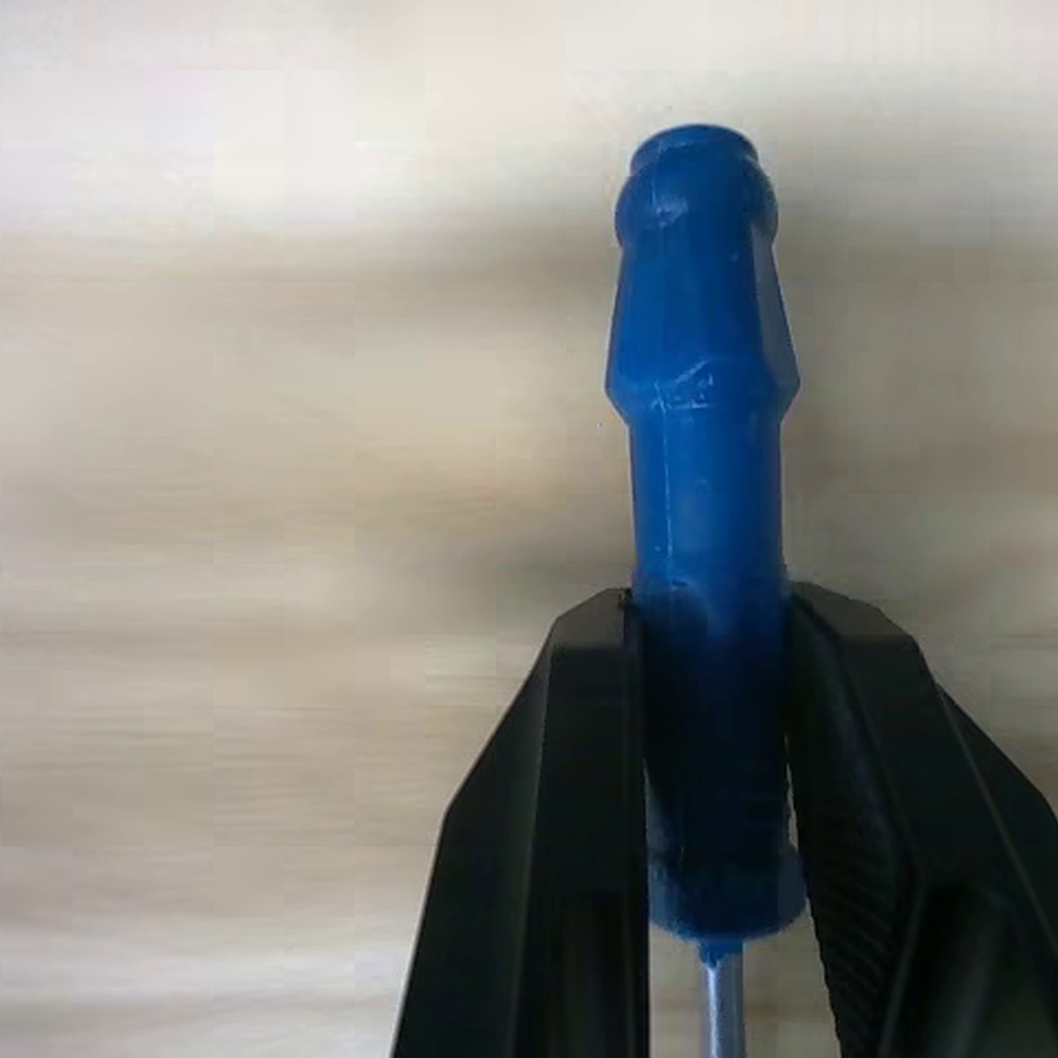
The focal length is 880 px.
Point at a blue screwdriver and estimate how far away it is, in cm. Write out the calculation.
Pixel: (699, 549)
Opposite edges: (700, 126), (708, 964)
Apparent size = √((708 − 700)² + (964 − 126)²) = 838 px
Physical size ≈ 8.8 cm
Distance from the camera = focal length × physical size / apparent size = 880 × 8.8 / 838 = 9.2 cm
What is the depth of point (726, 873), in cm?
8.7
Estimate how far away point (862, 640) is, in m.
0.078
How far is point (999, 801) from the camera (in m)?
0.064
